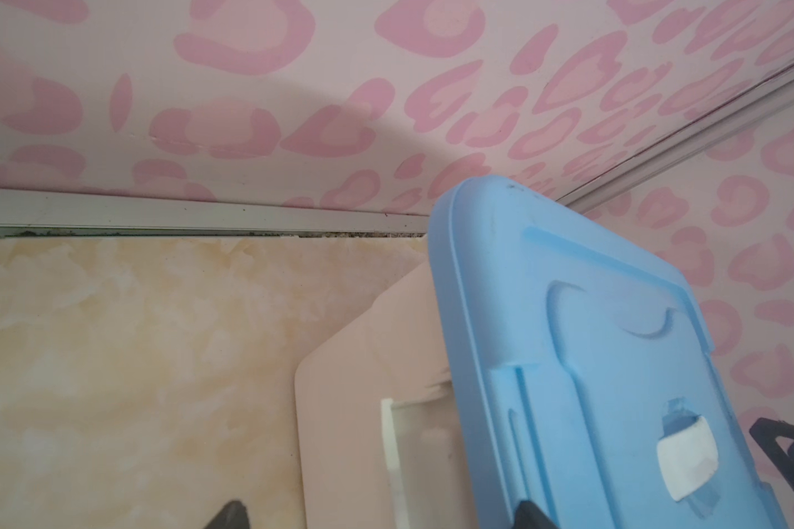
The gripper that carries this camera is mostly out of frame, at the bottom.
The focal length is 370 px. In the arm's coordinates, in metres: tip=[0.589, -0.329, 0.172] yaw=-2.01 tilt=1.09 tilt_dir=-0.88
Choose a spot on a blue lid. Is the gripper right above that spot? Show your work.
Blue lid: pixel (578, 338)
Going straight down, the gripper lands at: (191, 518)
Error right in the picture ≈ 0.081 m
Error up in the picture ≈ 0.058 m
Picture right, in the arm's axes = (cos(yaw), sin(yaw)) = (cos(-2.01), sin(-2.01)) = (-0.425, -0.905)
Picture up, in the arm's axes = (-sin(yaw), cos(yaw)) = (0.905, -0.425)
Move = error right × picture right + error up × picture up = 0.081 × (-0.425, -0.905) + 0.058 × (0.905, -0.425) = (0.018, -0.098) m
Goal = tip + move = (0.589, -0.329) + (0.018, -0.098) = (0.607, -0.427) m
Length of the move = √(0.018² + (-0.098)²) = 0.100 m
Lined up (within 0.02 m)? 0.100 ≥ 0.02, so no
